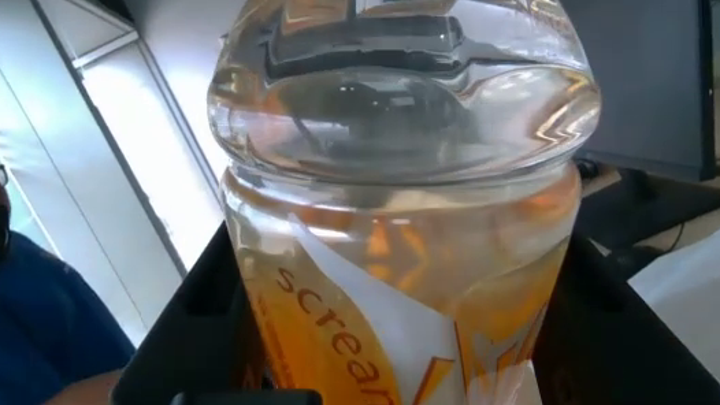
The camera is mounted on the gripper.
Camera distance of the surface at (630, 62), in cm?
Depth: 54 cm.

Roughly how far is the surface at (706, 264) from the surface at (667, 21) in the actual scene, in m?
Looks like 0.24 m.

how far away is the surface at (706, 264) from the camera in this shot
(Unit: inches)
16 in or so.

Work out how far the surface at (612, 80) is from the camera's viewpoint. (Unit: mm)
592 mm, roughly.

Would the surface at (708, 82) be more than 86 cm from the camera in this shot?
no

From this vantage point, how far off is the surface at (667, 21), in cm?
Looks like 45 cm.

